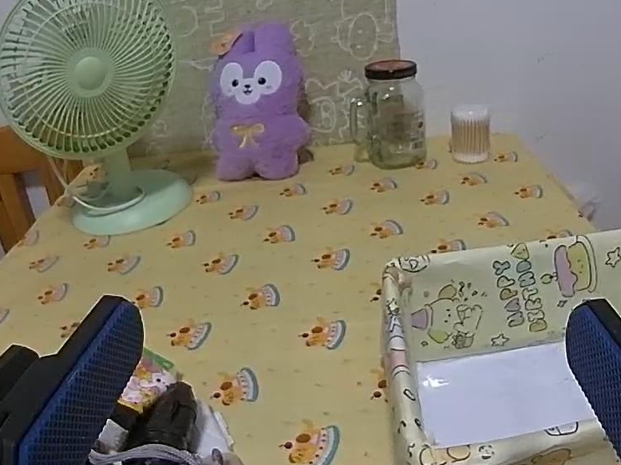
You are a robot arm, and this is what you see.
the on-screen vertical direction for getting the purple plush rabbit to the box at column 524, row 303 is down
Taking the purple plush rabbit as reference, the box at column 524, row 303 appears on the right side in the photo.
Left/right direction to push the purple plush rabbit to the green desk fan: left.
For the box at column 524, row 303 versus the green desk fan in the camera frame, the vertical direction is down.
